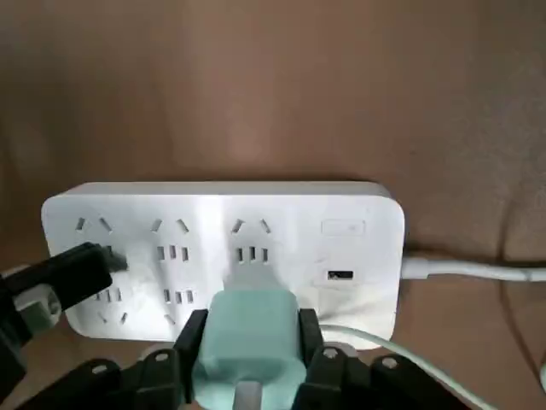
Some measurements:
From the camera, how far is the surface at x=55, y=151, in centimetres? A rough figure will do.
18 cm
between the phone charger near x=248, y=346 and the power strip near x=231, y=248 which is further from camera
the power strip
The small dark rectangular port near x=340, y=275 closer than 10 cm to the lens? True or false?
false
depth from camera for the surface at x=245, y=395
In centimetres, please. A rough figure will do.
11 cm
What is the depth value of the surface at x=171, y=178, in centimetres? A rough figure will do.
18 cm
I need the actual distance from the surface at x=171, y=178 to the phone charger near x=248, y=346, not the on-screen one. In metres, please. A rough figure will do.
0.10 m
